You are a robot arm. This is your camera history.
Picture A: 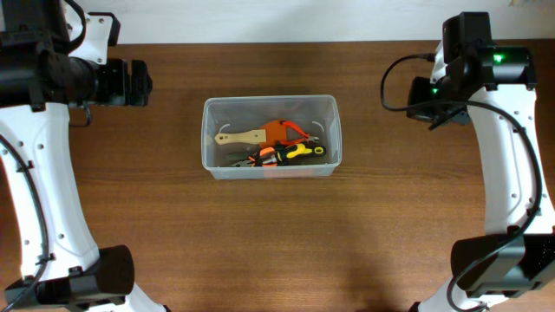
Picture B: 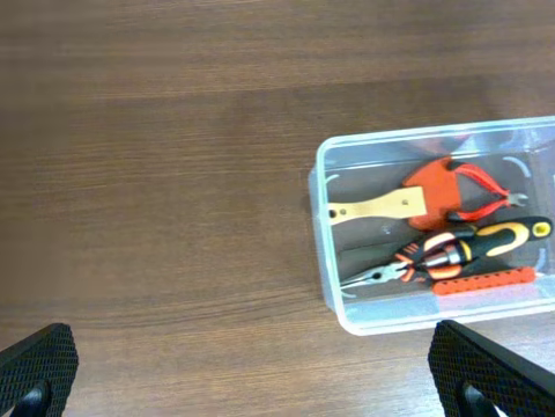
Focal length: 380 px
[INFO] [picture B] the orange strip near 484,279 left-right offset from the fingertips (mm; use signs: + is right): 263
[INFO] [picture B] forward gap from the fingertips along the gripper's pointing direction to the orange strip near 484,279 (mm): 282
